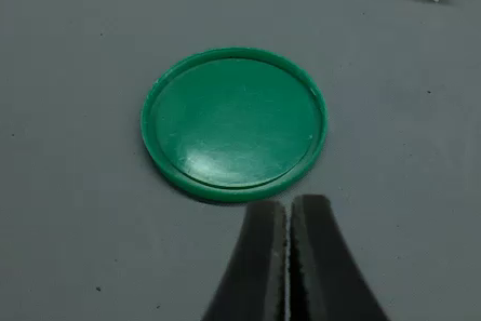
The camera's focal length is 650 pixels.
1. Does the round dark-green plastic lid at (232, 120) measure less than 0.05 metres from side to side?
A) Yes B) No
B
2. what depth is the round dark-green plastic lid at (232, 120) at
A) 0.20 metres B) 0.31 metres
B
